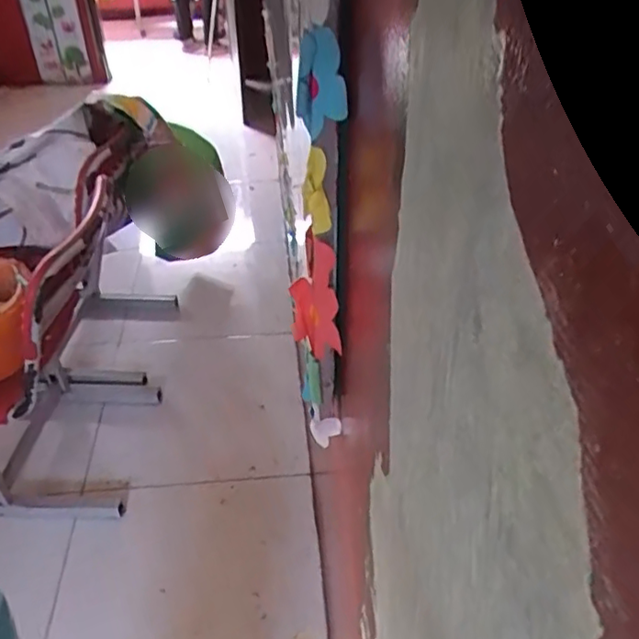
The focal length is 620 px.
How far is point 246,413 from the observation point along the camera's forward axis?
1.88m

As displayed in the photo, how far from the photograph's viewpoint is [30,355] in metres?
1.16

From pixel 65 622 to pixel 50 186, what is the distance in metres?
1.02

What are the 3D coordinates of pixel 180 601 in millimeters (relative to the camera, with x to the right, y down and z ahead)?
(-311, 632, 1378)

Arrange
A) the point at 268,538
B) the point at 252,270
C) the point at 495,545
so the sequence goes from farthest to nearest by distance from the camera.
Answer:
1. the point at 252,270
2. the point at 268,538
3. the point at 495,545

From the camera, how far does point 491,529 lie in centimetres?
22.3

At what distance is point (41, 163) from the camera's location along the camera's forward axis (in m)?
1.52

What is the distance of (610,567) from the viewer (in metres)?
0.14

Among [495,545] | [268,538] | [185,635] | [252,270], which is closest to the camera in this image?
[495,545]

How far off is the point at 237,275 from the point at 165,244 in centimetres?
84.1

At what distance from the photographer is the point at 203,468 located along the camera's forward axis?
5.829 feet

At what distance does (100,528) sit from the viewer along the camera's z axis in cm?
151.9

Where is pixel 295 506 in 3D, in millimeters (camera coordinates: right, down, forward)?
(-61, 470, 1549)

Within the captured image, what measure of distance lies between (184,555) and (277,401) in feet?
1.80

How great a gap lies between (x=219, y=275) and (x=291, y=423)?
112.8 cm

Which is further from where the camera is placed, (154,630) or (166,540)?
(166,540)

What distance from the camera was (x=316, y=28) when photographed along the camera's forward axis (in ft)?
1.68

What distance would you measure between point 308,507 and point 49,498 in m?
0.65

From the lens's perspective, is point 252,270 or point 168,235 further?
point 252,270

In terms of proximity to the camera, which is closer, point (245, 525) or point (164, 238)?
point (245, 525)

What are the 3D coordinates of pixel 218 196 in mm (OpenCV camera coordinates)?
(-332, -404, 2014)

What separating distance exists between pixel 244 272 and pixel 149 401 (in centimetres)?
114.0

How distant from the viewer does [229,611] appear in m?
1.35
